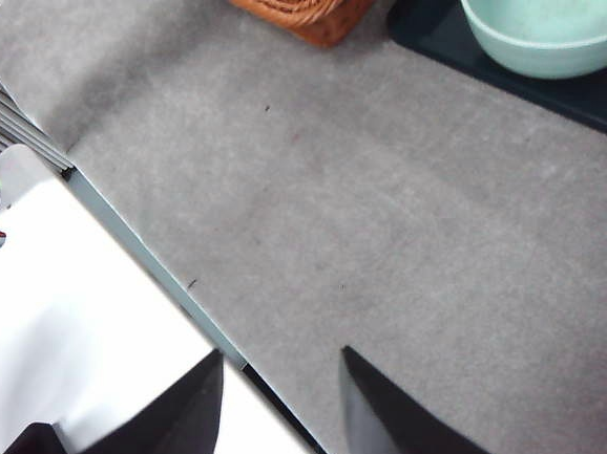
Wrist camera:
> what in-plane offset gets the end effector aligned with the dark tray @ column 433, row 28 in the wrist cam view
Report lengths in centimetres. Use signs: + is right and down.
11.4, -9.8
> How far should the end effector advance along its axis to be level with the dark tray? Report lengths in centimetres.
28.6
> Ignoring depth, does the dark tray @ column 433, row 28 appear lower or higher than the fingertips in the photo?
higher
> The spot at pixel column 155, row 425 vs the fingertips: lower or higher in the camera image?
lower
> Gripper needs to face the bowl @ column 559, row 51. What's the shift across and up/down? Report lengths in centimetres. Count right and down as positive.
14.9, -7.9
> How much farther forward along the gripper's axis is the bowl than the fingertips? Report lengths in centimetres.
17.0
